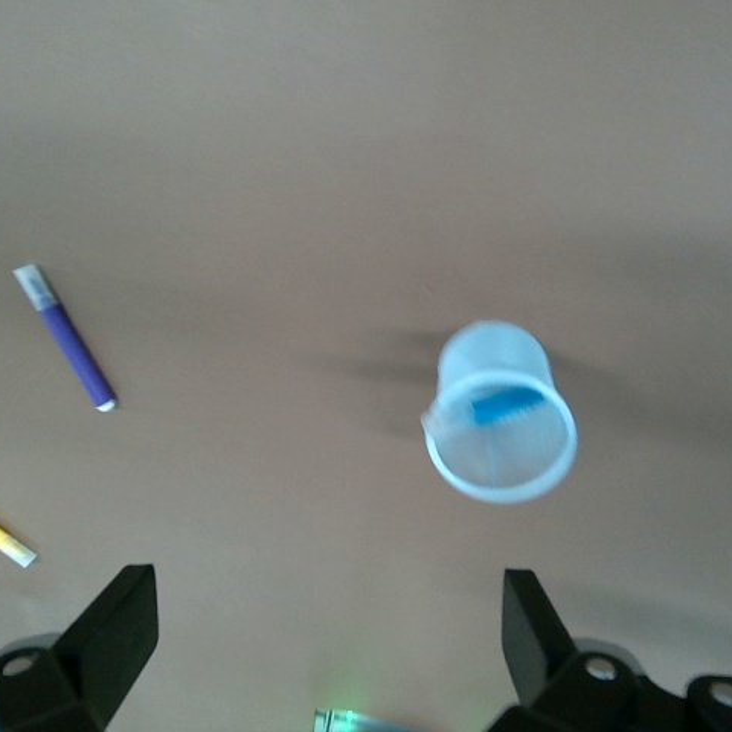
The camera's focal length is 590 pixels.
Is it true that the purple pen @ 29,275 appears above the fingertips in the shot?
yes

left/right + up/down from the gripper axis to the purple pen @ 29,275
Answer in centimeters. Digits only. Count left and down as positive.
[+25.9, -9.8]

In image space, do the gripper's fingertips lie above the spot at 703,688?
yes

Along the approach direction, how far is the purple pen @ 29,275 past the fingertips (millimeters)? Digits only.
315

